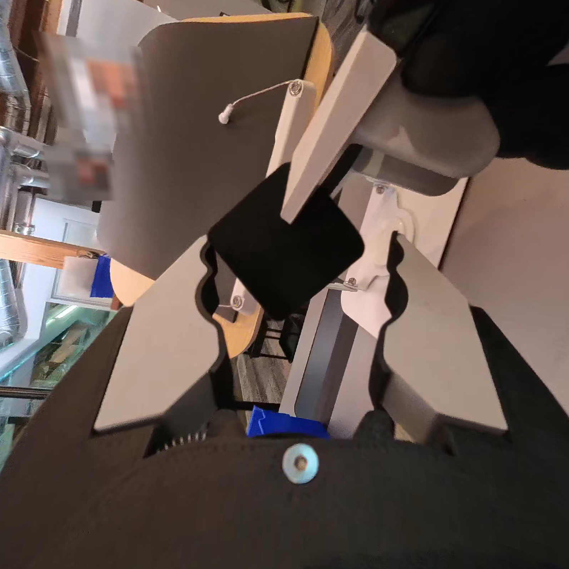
Seen from the camera, pixel (425,316) lies at a depth of eight centimetres.
Measured from the camera, the farther of pixel (530,202) and pixel (77,221) is pixel (77,221).
The distance from the camera to pixel (47,299) is three hundred sixty centimetres.
